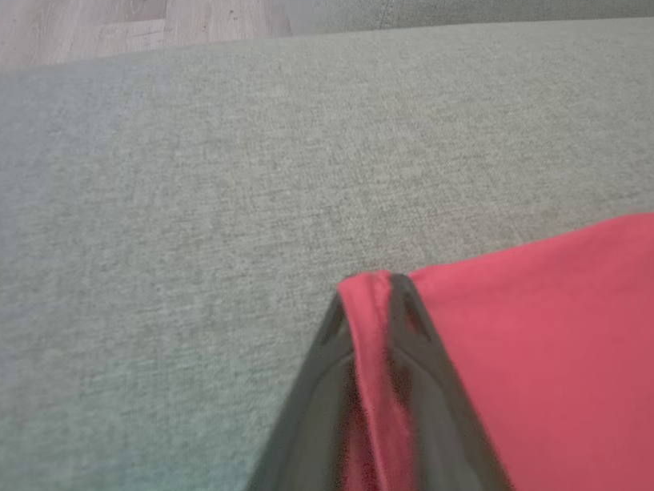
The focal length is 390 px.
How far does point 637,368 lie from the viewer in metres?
0.09

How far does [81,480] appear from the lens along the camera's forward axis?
0.285 feet

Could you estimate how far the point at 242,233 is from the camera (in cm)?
12.1

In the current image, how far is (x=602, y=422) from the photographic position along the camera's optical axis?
0.264ft

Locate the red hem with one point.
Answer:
(370, 365)

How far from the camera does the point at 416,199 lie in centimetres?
12.5

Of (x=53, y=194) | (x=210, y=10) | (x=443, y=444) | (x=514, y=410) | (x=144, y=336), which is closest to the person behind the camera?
(x=443, y=444)

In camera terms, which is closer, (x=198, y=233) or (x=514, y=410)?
(x=514, y=410)

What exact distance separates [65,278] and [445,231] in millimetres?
109

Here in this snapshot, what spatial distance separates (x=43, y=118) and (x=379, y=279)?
147 millimetres

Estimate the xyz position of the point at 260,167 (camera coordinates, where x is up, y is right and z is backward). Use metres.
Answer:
(0.026, -0.022, -0.137)

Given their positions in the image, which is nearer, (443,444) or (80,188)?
(443,444)

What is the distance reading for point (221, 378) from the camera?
0.10 metres

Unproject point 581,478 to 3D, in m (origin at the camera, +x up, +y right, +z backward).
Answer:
(-0.050, 0.054, -0.075)

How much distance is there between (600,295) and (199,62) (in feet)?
0.59

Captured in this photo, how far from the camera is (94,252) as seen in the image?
12.0 centimetres

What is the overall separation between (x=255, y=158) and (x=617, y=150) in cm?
13.2

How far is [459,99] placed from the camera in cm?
15.5
